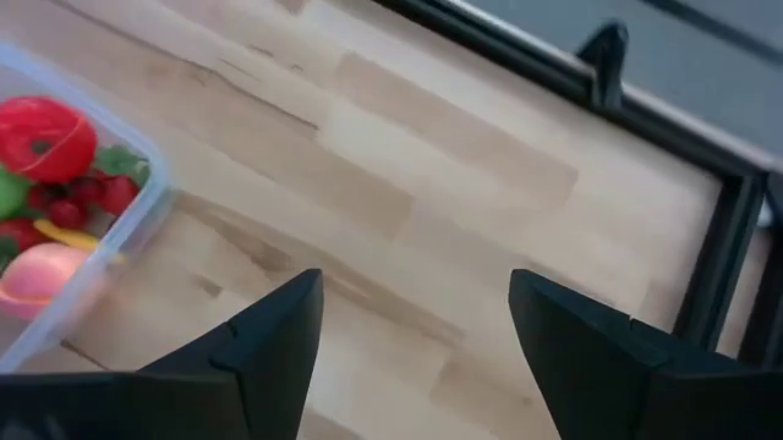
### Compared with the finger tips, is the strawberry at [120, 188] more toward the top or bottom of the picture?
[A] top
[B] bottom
A

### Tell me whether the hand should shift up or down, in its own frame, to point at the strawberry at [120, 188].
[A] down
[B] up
A

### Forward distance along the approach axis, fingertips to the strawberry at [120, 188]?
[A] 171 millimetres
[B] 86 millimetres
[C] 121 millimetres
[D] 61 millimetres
A

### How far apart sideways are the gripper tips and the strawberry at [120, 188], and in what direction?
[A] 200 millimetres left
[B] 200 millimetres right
A

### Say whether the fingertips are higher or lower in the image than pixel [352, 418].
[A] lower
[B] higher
B

